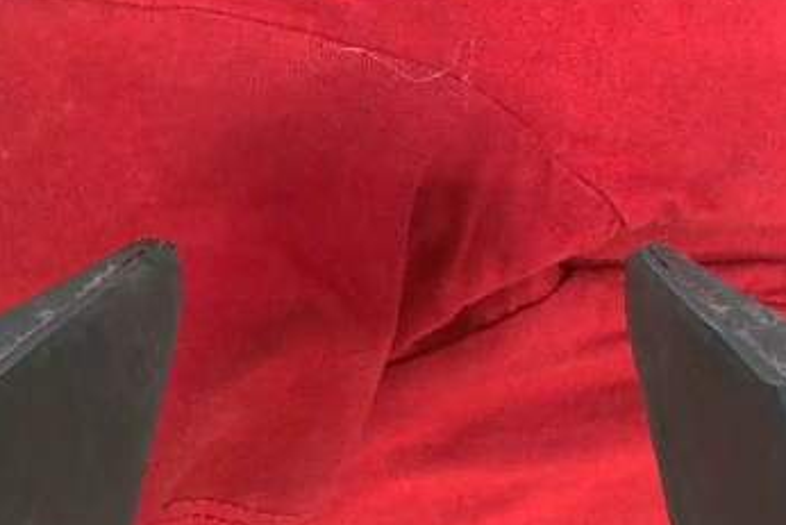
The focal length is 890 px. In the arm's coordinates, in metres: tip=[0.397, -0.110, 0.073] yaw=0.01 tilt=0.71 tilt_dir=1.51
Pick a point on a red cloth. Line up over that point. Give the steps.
Red cloth: at (410, 57)
Going straight down, the gripper lands at: (400, 220)
Error right in the image ≈ 0.003 m
Error up in the image ≈ 0.031 m
Image right, in the arm's axes = (cos(yaw), sin(yaw)) = (cos(0.01), sin(0.01)) = (1.000, 0.010)
Image up, in the arm's axes = (-sin(yaw), cos(yaw)) = (-0.010, 1.000)
Move = error right * image right + error up * image up = 0.003 * (1.000, 0.010) + 0.031 * (-0.010, 1.000) = (0.003, 0.031) m
New position = tip + move = (0.397, -0.110) + (0.003, 0.031) = (0.400, -0.079) m
Length of the move = sqrt(0.003^2 + 0.031^2) = 0.031 m
Lined up to begin with (within 0.02 m)? 0.031 >= 0.02, so no
